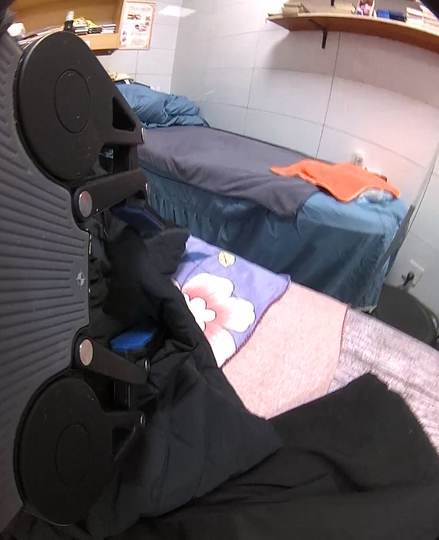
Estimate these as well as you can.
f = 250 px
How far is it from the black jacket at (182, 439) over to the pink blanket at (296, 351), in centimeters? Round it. roughly 17 cm
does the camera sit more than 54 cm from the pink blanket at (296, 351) no
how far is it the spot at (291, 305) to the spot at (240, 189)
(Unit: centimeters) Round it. That's roughly 46 cm.
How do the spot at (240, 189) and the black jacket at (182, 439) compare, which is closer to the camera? Going with the black jacket at (182, 439).
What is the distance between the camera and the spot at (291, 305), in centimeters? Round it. Estimated at 32 cm.
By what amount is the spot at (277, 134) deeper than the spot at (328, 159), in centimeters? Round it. By about 18 cm.
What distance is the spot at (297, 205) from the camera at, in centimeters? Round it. The camera is 57 cm from the spot at (297, 205).
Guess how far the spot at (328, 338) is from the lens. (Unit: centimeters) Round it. I'd estimate 27 cm.
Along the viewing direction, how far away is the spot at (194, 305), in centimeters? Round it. The depth is 31 cm.
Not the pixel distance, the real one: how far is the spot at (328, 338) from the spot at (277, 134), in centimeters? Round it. Straight line: 139 cm.
